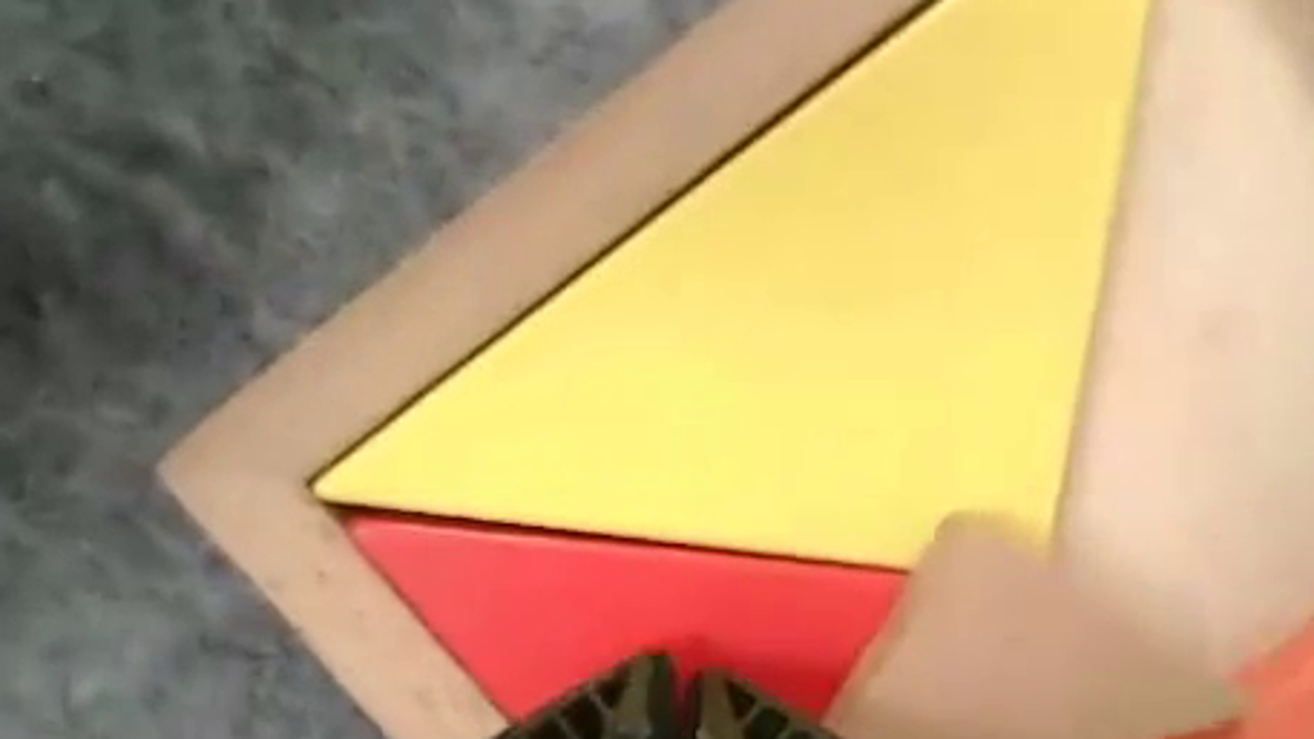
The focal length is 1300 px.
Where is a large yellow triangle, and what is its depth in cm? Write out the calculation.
Location: (823, 357)
Endpoints: (737, 152), (1027, 531)
Span in the image = sqrt((1027 - 737)**2 + (531 - 152)**2) = 477 px
Physical span ~ 4.6 cm
Distance from the camera = focal length * physical span / span in the image = 1300 * 4.6 / 477 = 12.5 cm
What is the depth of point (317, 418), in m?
0.121
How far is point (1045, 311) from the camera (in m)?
0.125
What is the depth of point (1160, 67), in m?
0.128
